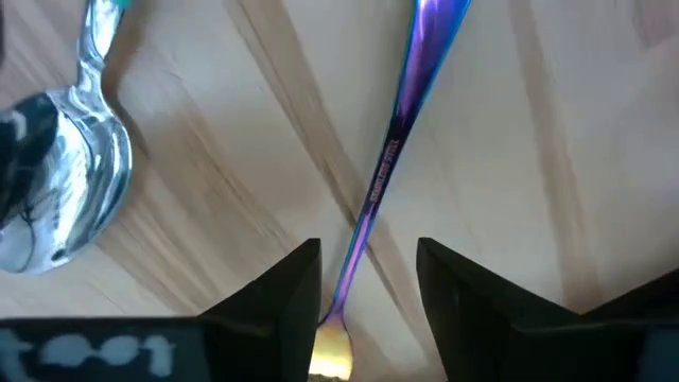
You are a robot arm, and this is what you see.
Input: Taking depth into account, what's the distance between the spoon at (64,181) and the purple-handled utensil at (398,149)? A rough figure will do.
Output: 11 cm
Input: What's the length of the vector from the spot at pixel (468,77) to the spot at pixel (393,96)? A rough figure will do.
Output: 3 cm
Input: For this image, determine the depth of the spoon at (64,181). A rough figure will do.
Output: 10 cm
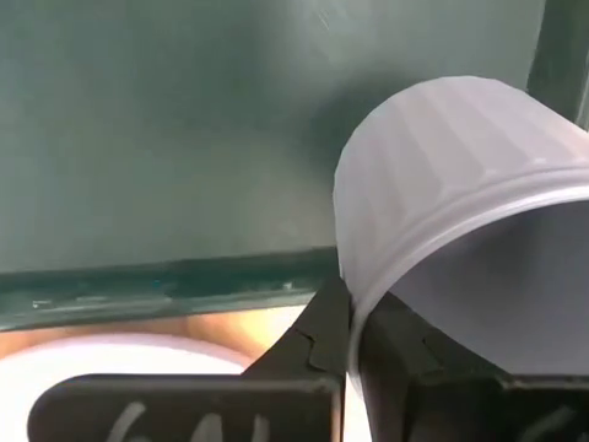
Input: Taking depth into account, what's the distance between the cup at (493,233) and the spot at pixel (567,220)? A rough figure will do.
Output: 3 cm
Input: What's the length of the vector from the spot at pixel (204,356) to the spot at pixel (585,50)? A rough figure will do.
Output: 23 cm
Input: For this image, determine the depth of the cup at (493,233). A rough figure will do.
Output: 15 cm
